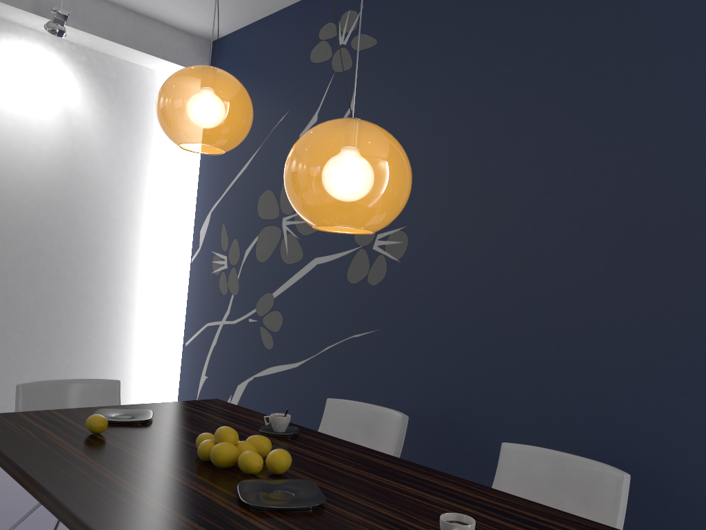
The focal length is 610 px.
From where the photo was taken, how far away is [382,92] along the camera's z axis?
381 cm

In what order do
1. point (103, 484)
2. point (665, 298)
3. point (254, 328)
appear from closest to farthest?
1. point (103, 484)
2. point (665, 298)
3. point (254, 328)

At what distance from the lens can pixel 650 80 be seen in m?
2.64

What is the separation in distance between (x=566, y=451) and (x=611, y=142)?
140 centimetres

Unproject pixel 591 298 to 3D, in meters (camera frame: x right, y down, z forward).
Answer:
(1.07, 0.15, 2.74)

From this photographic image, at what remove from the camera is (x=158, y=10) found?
4871 mm

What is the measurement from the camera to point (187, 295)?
5.64 metres

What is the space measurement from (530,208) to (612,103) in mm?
590

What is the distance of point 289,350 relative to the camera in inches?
167

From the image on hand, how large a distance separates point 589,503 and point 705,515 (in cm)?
50

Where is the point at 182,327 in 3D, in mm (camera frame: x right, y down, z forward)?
(-1565, 572, 5606)

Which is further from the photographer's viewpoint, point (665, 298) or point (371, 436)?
point (371, 436)

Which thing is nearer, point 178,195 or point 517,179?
point 517,179

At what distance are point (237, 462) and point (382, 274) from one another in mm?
1871

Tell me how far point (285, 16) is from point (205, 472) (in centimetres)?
376

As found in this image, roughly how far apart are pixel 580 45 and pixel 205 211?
334 cm

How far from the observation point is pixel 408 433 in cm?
341

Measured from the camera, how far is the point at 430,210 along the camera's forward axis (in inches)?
136

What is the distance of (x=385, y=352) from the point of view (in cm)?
359

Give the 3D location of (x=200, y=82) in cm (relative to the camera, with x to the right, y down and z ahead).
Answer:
(-54, -64, 215)

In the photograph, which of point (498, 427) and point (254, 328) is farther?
point (254, 328)

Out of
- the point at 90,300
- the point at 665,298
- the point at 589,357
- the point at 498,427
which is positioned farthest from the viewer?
the point at 90,300

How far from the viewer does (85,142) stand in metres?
4.98
